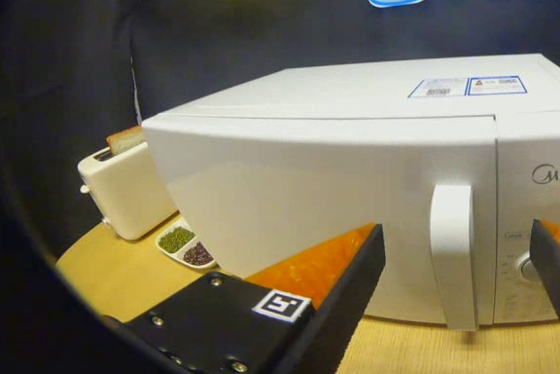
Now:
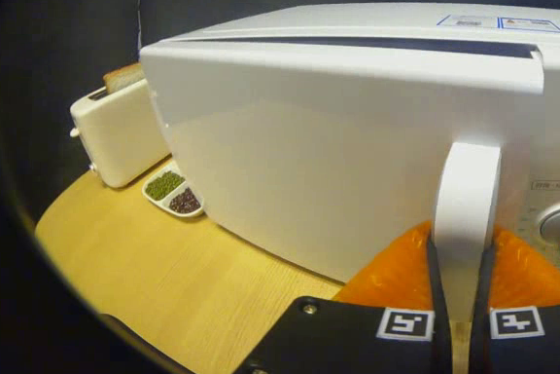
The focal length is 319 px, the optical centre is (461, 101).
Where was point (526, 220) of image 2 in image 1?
[506, 265]
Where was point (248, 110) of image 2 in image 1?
[248, 185]
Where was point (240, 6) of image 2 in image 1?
[231, 65]
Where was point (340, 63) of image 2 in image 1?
[322, 147]
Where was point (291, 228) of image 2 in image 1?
hidden
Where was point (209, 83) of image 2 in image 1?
[210, 159]
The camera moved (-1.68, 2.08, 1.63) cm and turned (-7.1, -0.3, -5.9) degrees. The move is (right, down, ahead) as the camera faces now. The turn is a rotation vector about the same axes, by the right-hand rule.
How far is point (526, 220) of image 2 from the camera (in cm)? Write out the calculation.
Same point in image 1: (506, 265)
Lens distortion: too large to triangulate
Estimated depth ≈ 16.8 cm
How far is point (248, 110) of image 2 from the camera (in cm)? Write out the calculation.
Same point in image 1: (248, 185)
Lens distortion: too large to triangulate
Estimated depth ≈ 15.8 cm
